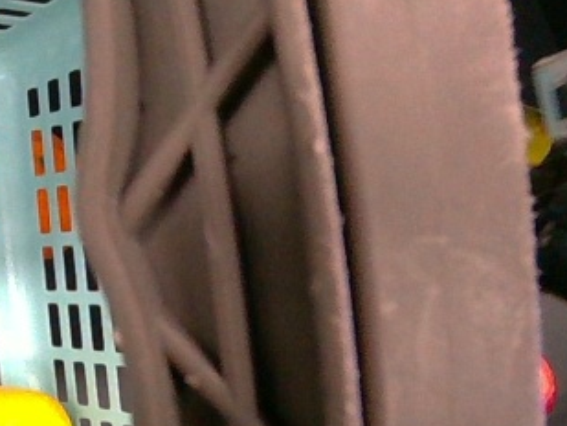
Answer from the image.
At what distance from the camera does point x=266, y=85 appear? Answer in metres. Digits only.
0.075
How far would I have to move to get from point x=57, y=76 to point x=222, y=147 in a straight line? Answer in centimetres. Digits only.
27.5
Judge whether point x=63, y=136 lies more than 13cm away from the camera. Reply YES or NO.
YES
